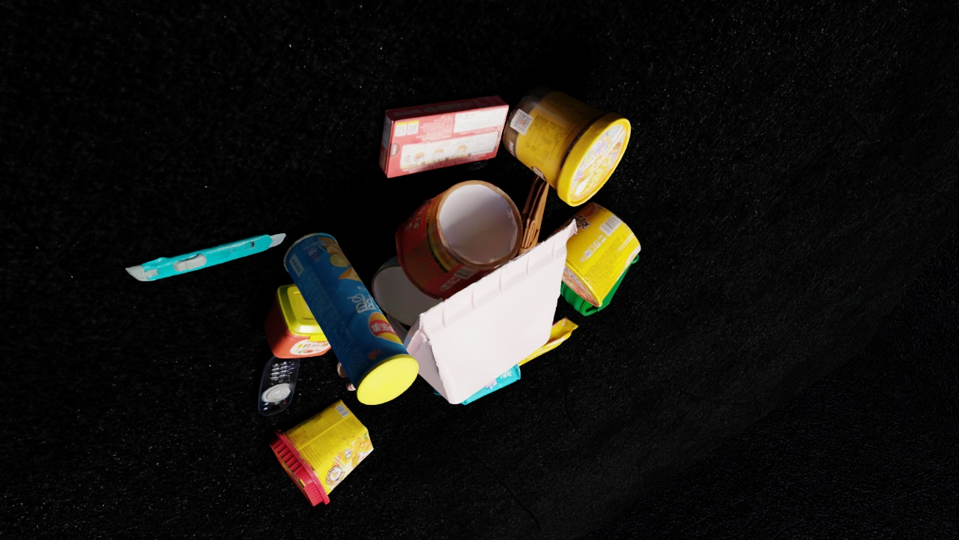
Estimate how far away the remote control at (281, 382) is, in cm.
94.2
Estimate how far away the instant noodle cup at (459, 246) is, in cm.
82.5
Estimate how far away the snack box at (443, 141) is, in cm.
79.6
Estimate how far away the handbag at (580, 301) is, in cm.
120.5
